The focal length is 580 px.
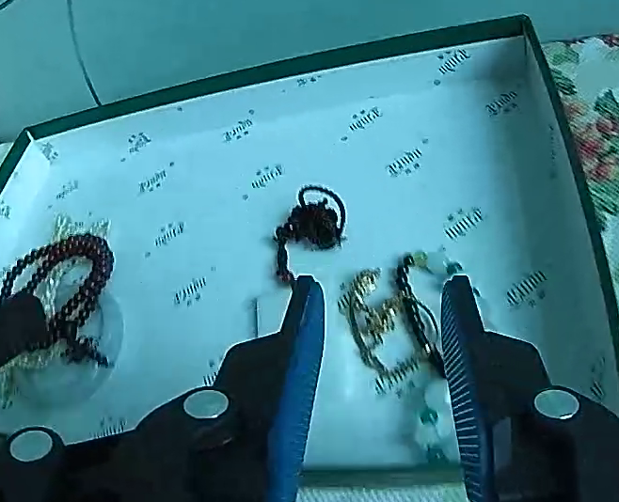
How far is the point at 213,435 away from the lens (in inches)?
3.10

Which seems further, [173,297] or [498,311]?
[173,297]

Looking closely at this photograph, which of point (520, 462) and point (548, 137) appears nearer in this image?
point (520, 462)

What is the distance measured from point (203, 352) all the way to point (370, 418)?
0.264ft

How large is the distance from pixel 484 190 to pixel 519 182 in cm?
1.6

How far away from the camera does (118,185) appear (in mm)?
341

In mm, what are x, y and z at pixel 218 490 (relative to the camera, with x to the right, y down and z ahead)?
(-13, 32, 72)

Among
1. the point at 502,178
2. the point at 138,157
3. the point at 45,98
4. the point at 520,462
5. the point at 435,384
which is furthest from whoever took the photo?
the point at 45,98

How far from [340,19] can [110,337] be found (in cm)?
23.8

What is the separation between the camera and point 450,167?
26.0cm

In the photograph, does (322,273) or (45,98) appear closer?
(322,273)

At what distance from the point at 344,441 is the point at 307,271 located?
0.080 m

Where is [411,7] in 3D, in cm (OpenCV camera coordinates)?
(6.2, -15.1, 33.3)

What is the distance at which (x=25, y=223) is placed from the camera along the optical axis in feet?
1.161

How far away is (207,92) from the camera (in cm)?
32.0

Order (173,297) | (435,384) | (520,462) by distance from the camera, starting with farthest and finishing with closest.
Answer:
(173,297)
(435,384)
(520,462)

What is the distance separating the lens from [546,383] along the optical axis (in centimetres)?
8.5

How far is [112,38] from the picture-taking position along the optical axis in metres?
0.389

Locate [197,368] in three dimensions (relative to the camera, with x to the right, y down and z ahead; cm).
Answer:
(-4.8, 5.1, 24.2)

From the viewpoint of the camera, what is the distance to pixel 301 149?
0.303 m

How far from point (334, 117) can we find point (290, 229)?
7.9cm

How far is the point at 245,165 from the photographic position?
1.020 feet

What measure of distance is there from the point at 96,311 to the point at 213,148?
11.7cm
